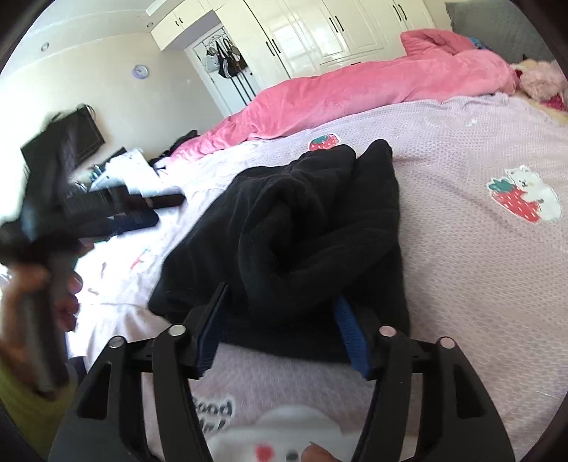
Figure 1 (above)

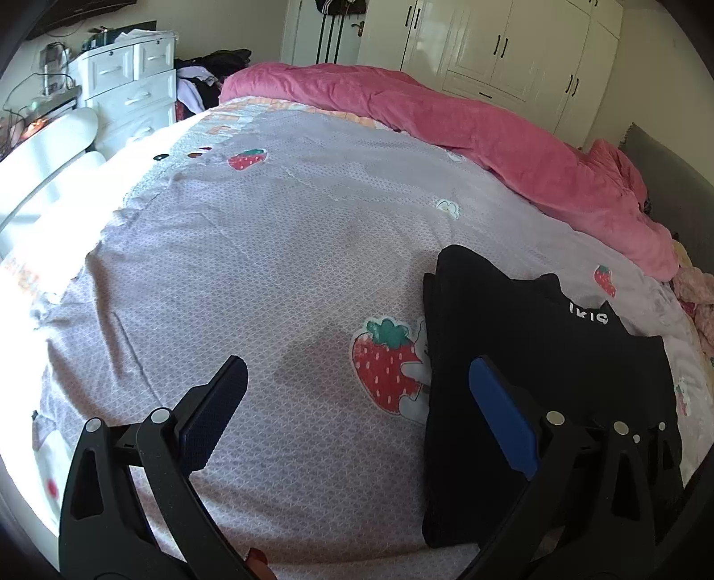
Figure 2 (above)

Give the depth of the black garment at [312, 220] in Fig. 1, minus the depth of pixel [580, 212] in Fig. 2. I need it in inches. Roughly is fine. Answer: -10 in.
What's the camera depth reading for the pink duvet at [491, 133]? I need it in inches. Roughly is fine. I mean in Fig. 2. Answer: 18 in.
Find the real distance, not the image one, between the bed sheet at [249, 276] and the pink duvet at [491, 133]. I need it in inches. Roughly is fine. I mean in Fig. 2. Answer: 21 in.
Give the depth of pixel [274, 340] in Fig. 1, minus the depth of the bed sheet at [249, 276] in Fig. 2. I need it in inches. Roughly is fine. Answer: -3 in.
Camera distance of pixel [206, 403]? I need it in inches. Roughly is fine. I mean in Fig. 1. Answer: 5 in.
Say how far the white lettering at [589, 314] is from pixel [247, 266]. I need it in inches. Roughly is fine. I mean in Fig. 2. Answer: 15 in.
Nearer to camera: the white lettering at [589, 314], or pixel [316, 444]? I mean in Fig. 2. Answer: Pixel [316, 444].
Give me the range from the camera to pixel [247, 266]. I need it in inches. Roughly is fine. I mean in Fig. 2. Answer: 8 in.
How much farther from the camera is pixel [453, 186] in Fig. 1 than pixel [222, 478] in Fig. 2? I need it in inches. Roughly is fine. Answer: 2 in.
